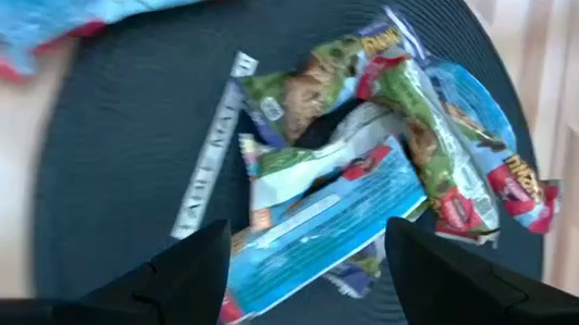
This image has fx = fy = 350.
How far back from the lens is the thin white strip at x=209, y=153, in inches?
The depth is 7 in.

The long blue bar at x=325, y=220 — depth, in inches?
Looks like 6 in.

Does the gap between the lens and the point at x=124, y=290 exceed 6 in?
No

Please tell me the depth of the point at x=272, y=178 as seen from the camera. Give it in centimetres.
I'd estimate 15 cm.

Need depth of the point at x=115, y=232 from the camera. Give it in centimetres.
Estimated at 14 cm.

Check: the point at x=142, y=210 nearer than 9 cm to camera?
No

